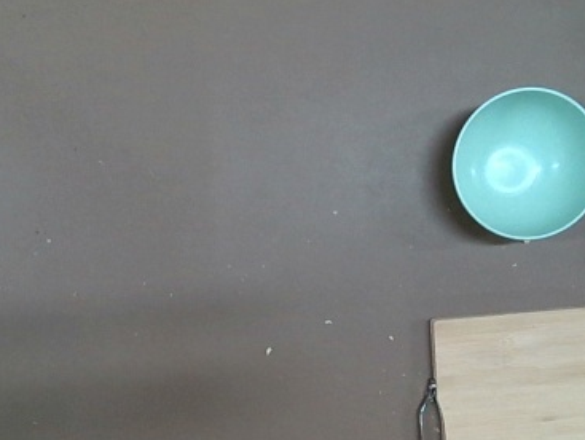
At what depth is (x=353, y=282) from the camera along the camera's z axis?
24.11 inches

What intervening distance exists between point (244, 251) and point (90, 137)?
0.190 meters

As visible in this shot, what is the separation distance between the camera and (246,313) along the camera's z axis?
0.612 metres

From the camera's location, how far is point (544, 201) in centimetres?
58.9

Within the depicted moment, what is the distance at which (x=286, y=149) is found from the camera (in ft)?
2.011

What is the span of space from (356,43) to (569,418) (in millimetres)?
420

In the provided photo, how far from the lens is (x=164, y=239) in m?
0.613

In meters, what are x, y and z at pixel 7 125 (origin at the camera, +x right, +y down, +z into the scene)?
(-0.286, -0.095, 0.615)

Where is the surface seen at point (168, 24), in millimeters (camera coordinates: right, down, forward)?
(-122, -189, 614)

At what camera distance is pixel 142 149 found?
614 mm

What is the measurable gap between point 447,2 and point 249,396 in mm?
429

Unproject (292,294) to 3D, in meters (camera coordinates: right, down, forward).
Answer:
(-0.001, 0.074, 0.612)

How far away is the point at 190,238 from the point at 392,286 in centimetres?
20.6

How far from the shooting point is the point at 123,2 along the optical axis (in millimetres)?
614

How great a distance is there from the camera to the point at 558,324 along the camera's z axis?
1.963 feet

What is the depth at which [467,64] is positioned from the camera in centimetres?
61.3

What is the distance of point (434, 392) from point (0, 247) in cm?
46.0

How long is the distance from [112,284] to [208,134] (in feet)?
0.584
